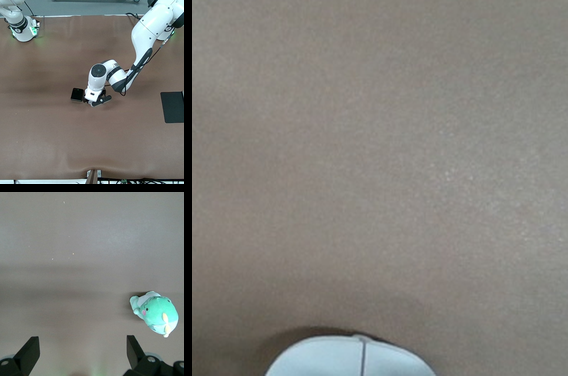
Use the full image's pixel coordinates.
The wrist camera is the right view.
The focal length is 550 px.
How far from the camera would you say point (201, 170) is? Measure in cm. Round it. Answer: 15 cm.
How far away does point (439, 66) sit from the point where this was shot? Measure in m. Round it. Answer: 0.16 m.
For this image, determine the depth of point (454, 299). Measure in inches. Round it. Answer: 6 in.
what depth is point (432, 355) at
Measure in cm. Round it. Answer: 16 cm.
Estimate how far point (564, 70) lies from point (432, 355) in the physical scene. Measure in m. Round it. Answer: 0.09 m.
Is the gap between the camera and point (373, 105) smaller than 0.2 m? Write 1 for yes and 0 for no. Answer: 1
